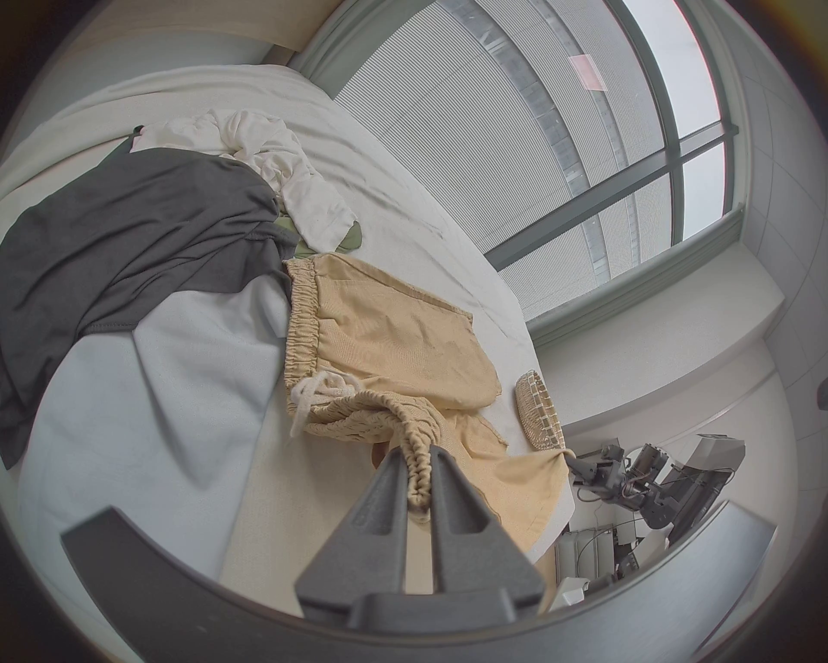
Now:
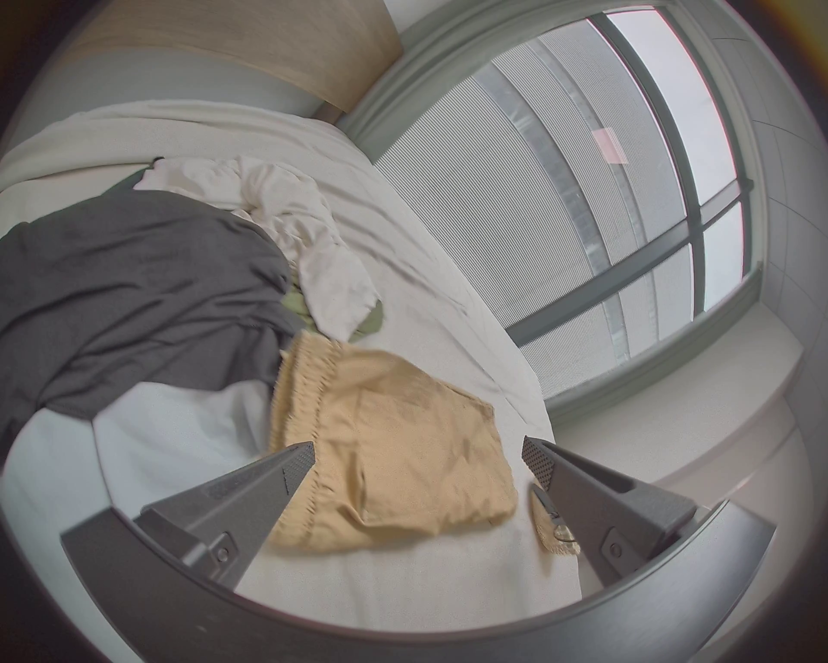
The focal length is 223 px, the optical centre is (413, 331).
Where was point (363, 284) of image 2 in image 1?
[340, 206]
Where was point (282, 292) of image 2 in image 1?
[275, 213]
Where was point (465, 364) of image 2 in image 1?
[444, 279]
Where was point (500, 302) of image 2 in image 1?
[479, 230]
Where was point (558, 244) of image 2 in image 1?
[532, 168]
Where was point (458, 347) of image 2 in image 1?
[436, 264]
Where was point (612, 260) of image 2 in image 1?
[592, 184]
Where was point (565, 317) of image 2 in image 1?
[542, 240]
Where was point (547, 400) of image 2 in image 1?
[528, 322]
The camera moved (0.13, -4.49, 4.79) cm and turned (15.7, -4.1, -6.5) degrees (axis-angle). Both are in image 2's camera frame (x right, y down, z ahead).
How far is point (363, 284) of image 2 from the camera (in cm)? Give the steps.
Match in image 1: (340, 206)
Lens distortion: too large to triangulate
Depth ≈ 31.3 cm
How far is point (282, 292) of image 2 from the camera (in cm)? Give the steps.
Match in image 1: (275, 213)
Lens distortion: too large to triangulate
Depth ≈ 19.0 cm
